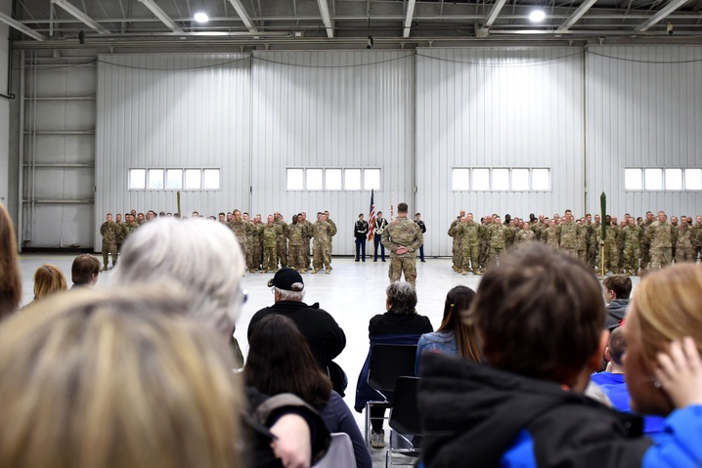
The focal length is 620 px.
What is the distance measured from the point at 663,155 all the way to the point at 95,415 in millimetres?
22777

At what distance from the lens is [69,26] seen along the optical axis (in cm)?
2274

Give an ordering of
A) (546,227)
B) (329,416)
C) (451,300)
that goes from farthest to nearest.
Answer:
(546,227)
(451,300)
(329,416)

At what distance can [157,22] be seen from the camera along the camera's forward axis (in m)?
22.5

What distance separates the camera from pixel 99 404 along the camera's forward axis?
0.51m

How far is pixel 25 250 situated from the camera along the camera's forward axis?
2318 cm

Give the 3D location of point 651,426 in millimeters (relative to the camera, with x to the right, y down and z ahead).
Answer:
(644, 413, 1273)

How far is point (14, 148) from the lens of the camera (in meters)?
22.9

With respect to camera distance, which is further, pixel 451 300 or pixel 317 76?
pixel 317 76

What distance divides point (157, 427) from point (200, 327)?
0.12 metres

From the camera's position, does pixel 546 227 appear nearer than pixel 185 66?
Yes

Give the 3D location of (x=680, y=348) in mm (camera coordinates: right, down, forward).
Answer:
(642, 223, 1158)

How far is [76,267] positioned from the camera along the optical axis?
4.30 metres

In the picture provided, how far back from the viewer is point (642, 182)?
20.4 metres

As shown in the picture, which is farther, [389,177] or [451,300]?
[389,177]

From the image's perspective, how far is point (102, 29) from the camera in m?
21.1

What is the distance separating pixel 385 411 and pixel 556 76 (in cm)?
1854

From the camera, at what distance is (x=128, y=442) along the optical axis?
1.67 ft

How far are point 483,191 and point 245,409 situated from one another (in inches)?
796

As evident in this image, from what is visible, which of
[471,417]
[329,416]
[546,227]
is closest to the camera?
[471,417]

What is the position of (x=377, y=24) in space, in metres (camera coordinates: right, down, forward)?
(0.96, -7.24, 21.66)

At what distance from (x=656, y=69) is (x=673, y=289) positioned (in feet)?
73.2

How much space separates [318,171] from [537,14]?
8686 mm
